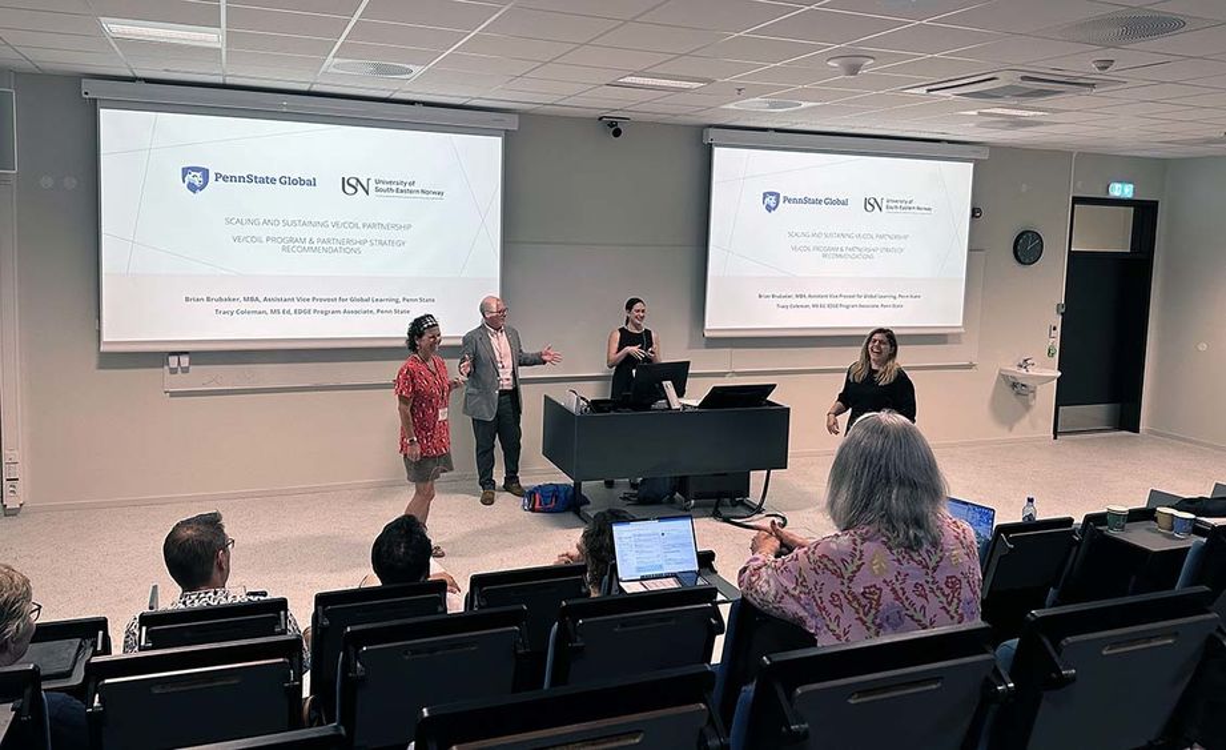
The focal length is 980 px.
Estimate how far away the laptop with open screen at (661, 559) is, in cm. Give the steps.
Edges: (615, 560), (698, 551)
Real size ≈ 30.7 cm
Size in the image = √((698 - 615)² + (560 - 551)²) = 83 px
Distance from the camera = focal length · real size / size in the image = 980 · 30.7 / 83 = 362.5 cm
